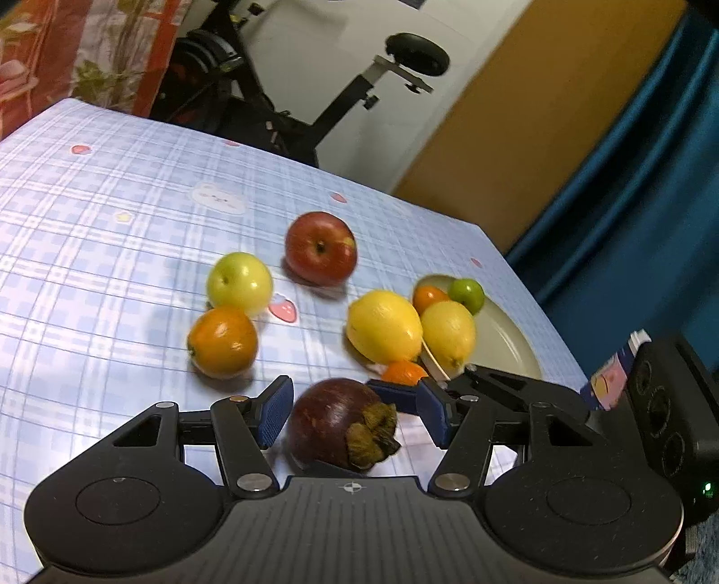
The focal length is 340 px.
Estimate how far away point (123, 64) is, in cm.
53.5
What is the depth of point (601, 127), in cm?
52.2
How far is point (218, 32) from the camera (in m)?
0.72
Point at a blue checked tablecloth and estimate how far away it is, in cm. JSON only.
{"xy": [113, 216], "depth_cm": 20.3}
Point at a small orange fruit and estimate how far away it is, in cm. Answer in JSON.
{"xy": [429, 297], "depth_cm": 29.1}
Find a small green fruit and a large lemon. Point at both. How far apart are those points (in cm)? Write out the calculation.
Small green fruit: pixel (468, 294), depth ≈ 32.8 cm
Large lemon: pixel (384, 326), depth ≈ 23.1 cm
Gap across the image ≈ 9.7 cm
Depth gap = 32.8 - 23.1 = 9.7 cm
Distance = √(gap across the image² + depth gap²) = √(9.7² + 9.7²) = 13.7 cm
